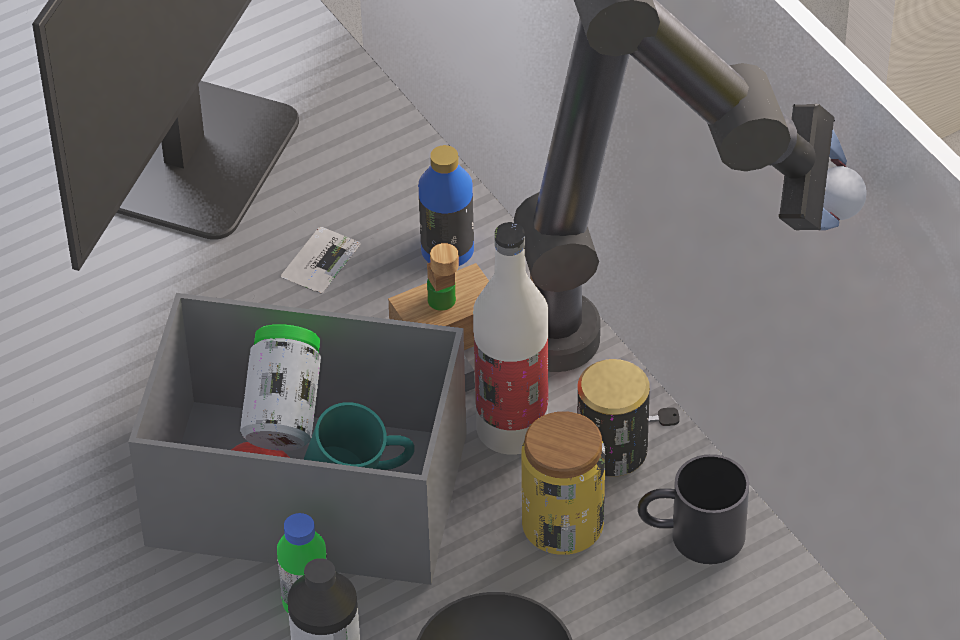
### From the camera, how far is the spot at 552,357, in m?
3.49 m

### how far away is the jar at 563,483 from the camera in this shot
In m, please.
3.26 m

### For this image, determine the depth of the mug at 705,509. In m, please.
3.38 m

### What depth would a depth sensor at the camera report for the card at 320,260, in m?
3.62 m

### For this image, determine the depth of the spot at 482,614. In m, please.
3.27 m

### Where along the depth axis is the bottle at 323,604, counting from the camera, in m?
3.16 m

